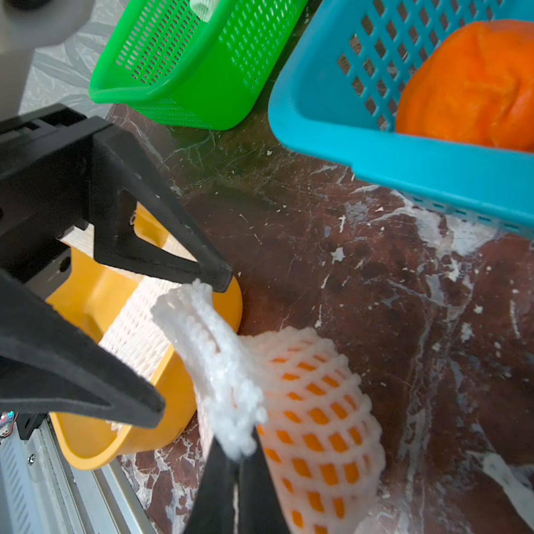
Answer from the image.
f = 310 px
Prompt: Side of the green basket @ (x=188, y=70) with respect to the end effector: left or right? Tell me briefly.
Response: left

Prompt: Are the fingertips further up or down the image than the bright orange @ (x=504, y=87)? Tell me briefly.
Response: In the image, the fingertips appear further down.

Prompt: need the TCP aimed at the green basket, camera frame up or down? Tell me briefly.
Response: Up, toward the green basket.

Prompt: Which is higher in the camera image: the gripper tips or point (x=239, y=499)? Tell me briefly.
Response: In the camera image, the gripper tips appear higher than point (x=239, y=499).

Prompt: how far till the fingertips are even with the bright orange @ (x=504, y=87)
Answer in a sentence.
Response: The bright orange @ (x=504, y=87) is 74 millimetres ahead.

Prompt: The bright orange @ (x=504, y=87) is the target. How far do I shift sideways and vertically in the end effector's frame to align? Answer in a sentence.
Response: Move 104 millimetres to the right and 88 millimetres up.

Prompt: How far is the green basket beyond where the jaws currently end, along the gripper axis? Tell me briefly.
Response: About 227 millimetres along the axis.

